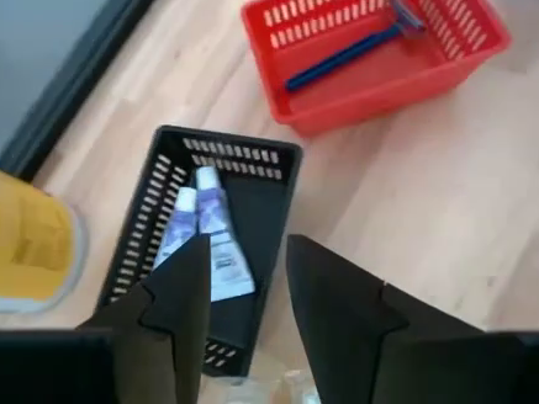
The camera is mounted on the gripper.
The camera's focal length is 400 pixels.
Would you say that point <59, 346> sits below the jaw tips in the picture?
yes
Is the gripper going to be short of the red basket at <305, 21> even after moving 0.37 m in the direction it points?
no
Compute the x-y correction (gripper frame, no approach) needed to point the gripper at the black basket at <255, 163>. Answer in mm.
20 mm right, then 31 mm down
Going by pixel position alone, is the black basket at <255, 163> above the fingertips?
yes
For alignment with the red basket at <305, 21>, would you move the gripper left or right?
right
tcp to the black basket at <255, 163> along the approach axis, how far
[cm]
19.2 cm
